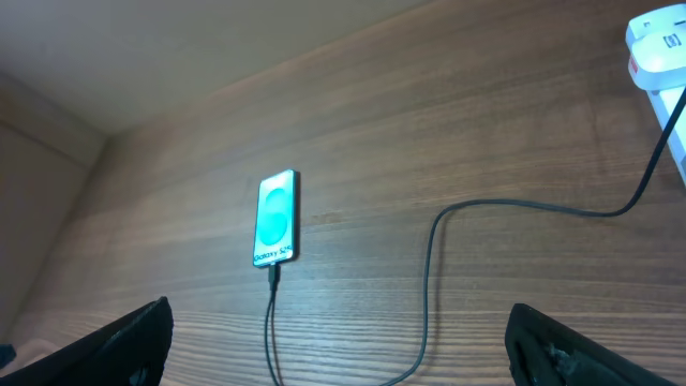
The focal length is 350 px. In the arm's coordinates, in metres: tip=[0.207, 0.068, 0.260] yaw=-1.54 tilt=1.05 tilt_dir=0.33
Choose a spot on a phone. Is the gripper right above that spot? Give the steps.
Phone: pixel (274, 250)
Going straight down, the gripper lands at: (482, 377)
Offset right in the image ≈ -0.238 m
Offset up in the image ≈ 0.159 m
Image right, in the arm's axes = (cos(yaw), sin(yaw)) = (cos(-1.54), sin(-1.54)) = (0.031, -1.000)
Image up, in the arm's axes = (-sin(yaw), cos(yaw)) = (1.000, 0.031)
Move = offset right · image right + offset up · image up = -0.238 · (0.031, -1.000) + 0.159 · (1.000, 0.031) = (0.152, 0.243) m
New position = tip + move = (0.207, 0.068) + (0.152, 0.243) = (0.359, 0.311) m
Length of the move = √(0.152² + 0.243²) = 0.287 m
Lined up (within 0.02 m)? 0.287 ≥ 0.02, so no
